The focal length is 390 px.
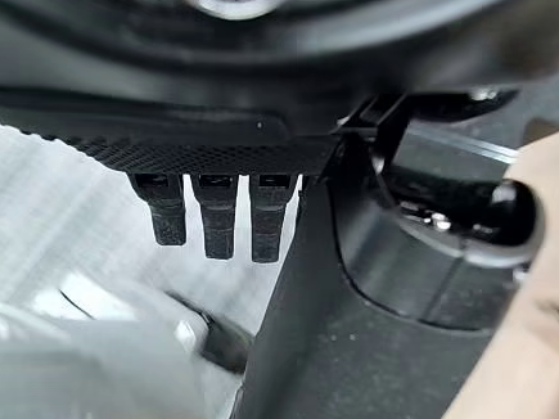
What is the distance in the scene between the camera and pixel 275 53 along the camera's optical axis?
0.05 meters

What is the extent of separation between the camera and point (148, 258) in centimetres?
54.1

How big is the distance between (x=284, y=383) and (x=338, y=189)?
0.124 feet

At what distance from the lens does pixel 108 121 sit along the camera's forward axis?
2.37 inches

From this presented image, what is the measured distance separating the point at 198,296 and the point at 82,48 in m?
0.53

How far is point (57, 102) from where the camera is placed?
56 mm

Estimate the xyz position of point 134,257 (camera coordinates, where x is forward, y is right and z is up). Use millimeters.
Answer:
(538, -207, -69)

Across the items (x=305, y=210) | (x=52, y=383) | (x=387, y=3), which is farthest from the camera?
(x=52, y=383)

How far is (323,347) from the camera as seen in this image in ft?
0.21

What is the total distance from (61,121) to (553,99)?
75 millimetres

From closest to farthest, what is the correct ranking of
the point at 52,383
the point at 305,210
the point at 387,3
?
the point at 387,3 → the point at 305,210 → the point at 52,383

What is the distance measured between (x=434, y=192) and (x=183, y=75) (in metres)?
0.04

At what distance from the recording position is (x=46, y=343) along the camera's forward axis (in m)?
0.18

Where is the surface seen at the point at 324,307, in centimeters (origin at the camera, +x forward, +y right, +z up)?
(6.3, 0.7, -1.6)

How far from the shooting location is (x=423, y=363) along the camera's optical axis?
63 millimetres

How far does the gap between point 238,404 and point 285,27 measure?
8.5 cm

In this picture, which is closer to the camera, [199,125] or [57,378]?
[199,125]

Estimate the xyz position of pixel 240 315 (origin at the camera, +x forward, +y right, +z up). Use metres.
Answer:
(0.555, -0.056, -0.155)

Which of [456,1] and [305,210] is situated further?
[305,210]

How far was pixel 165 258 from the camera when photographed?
1.792ft

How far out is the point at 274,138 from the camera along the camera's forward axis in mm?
67
